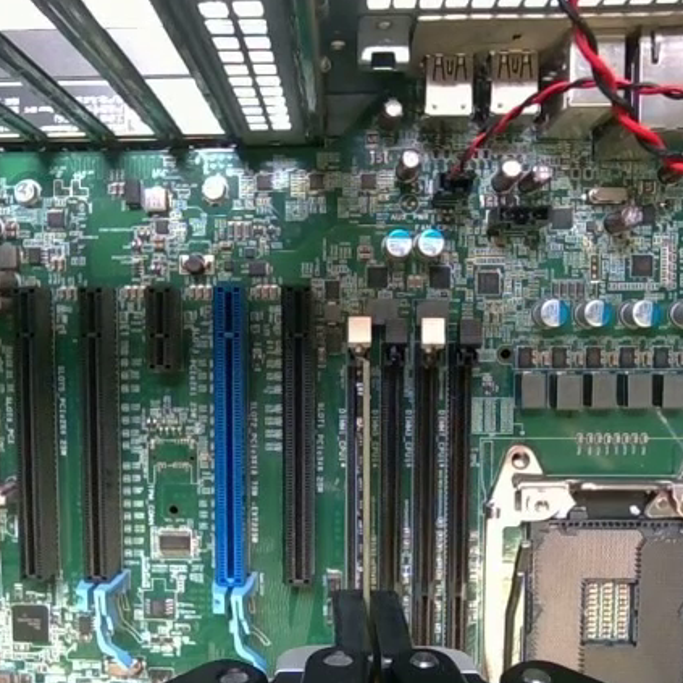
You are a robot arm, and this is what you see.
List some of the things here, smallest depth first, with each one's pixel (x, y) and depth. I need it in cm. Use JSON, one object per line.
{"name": "silver cylindrical capacitor", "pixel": [509, 173], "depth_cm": 17.9}
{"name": "silver cylindrical capacitor", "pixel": [409, 163], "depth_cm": 18.0}
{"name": "silver cylindrical capacitor", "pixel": [628, 217], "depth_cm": 18.1}
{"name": "silver cylindrical capacitor", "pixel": [641, 315], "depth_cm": 18.4}
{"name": "silver cylindrical capacitor", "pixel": [596, 314], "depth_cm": 18.5}
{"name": "silver cylindrical capacitor", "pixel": [549, 314], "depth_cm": 18.6}
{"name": "black PCIe slot", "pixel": [299, 420], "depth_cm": 19.3}
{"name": "black PCIe slot", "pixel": [393, 372], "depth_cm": 19.4}
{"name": "black PCIe slot", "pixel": [34, 381], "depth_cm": 19.5}
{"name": "black PCIe slot", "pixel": [102, 549], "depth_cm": 19.8}

